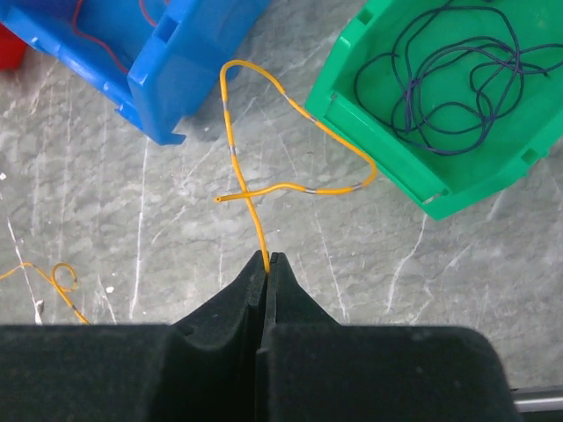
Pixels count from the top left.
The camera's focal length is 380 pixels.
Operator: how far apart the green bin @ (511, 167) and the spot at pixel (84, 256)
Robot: 0.341 metres.
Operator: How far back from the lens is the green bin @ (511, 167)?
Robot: 0.198 metres.
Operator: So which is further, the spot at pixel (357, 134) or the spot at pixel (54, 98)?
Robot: The spot at pixel (54, 98).
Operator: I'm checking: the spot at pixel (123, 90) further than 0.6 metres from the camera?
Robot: No.
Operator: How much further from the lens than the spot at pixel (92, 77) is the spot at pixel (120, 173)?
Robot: 0.070 metres.
